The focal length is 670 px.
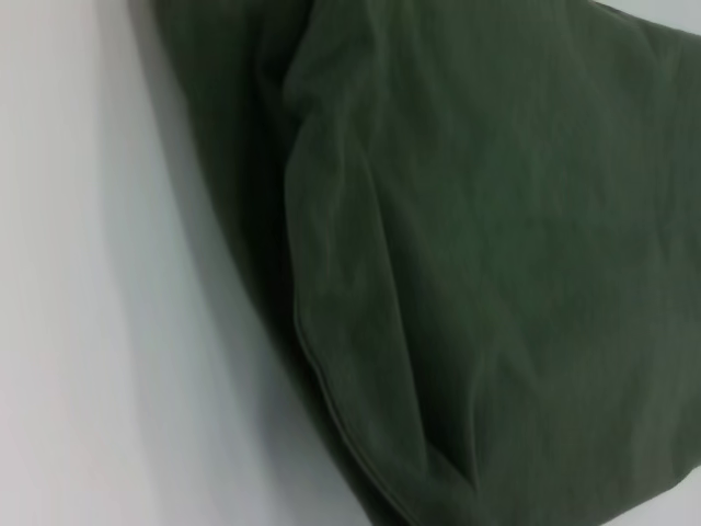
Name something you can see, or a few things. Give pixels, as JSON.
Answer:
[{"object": "shirt", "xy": [460, 273]}]

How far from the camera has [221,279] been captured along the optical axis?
0.627ft

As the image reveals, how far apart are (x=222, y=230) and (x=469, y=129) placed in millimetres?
112

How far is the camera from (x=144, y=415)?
172mm

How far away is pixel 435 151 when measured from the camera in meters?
0.246

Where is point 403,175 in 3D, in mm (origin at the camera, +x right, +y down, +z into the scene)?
(21, -32, 234)

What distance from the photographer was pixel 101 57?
0.181 m

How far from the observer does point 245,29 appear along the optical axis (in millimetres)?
203

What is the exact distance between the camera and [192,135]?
0.634 feet

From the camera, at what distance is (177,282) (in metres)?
0.183

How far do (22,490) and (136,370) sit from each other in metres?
0.037

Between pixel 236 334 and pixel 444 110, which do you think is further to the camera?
pixel 444 110

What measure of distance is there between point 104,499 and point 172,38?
12.6 centimetres

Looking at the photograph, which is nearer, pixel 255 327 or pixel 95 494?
pixel 95 494

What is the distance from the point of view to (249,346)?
194 mm

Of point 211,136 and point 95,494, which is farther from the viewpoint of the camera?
point 211,136

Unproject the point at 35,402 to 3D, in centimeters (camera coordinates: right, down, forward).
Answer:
(-7.1, 3.2, 15.7)
